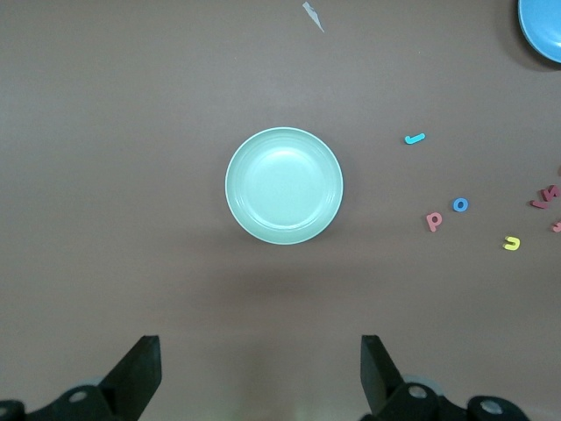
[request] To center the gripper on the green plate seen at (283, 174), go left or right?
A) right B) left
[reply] A)
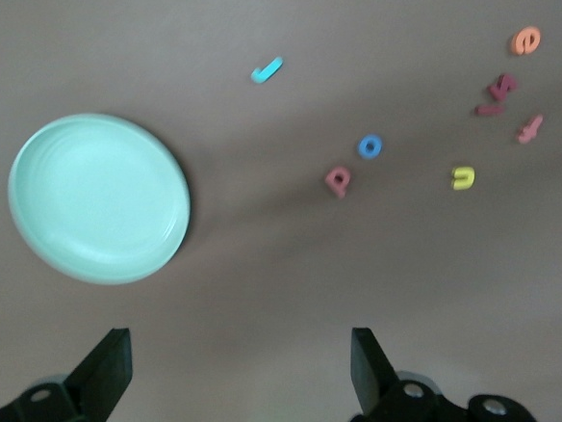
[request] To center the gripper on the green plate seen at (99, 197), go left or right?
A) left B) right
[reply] A)
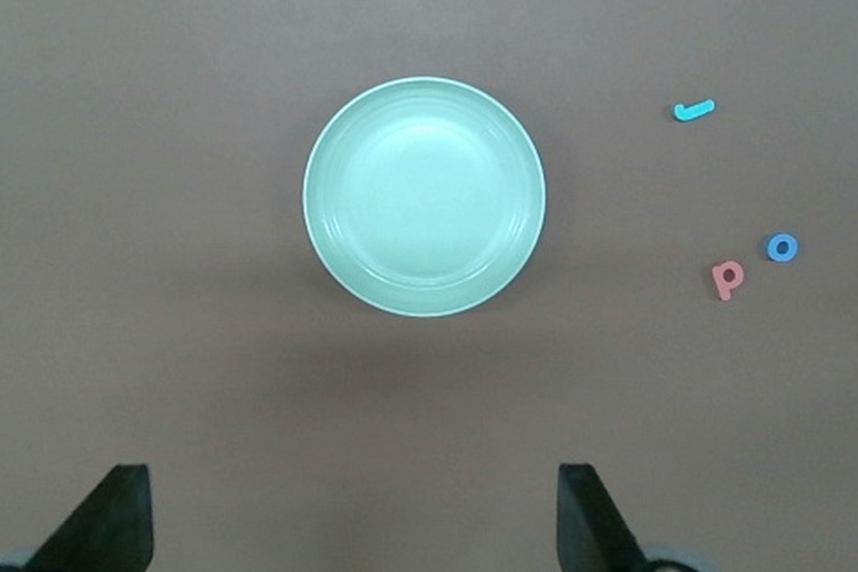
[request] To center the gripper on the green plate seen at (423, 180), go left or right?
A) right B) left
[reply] A)
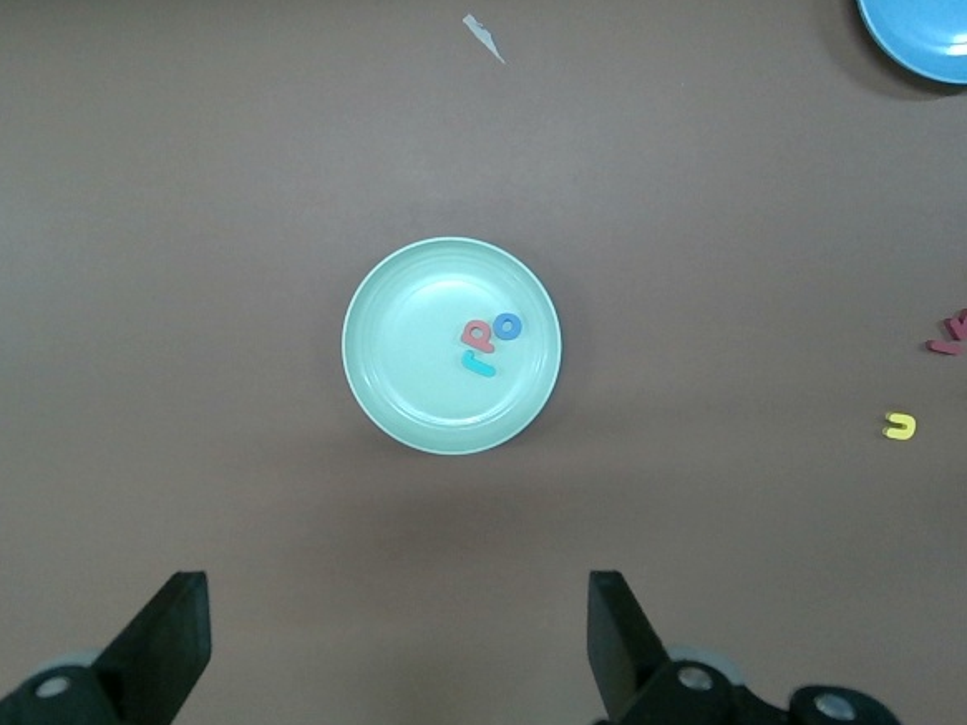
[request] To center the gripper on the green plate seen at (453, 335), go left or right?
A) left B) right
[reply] B)
